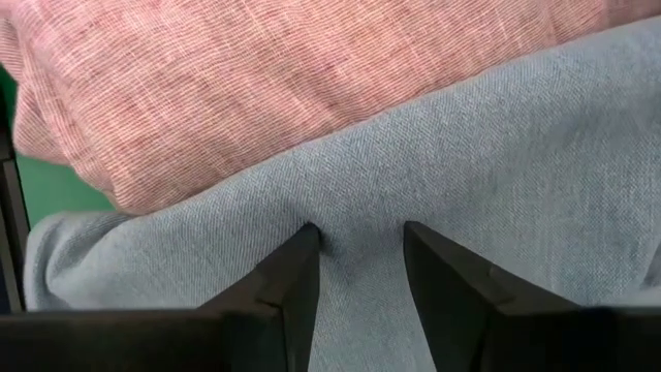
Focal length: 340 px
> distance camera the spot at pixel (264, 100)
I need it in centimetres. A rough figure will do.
11 centimetres
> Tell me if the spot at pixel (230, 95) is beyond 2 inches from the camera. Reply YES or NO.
YES
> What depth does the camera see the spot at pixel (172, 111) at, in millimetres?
99 millimetres
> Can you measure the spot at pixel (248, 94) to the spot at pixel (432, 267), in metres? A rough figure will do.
0.07 metres
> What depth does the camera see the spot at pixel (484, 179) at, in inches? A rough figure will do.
4 inches
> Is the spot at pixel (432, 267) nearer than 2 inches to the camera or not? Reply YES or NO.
NO
